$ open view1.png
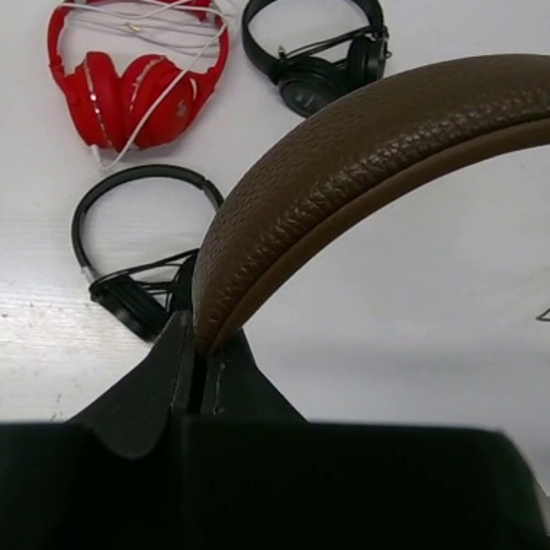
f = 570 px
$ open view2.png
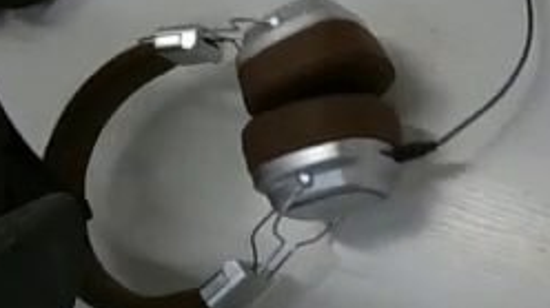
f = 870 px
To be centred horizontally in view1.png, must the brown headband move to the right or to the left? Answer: left
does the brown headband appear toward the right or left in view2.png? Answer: left
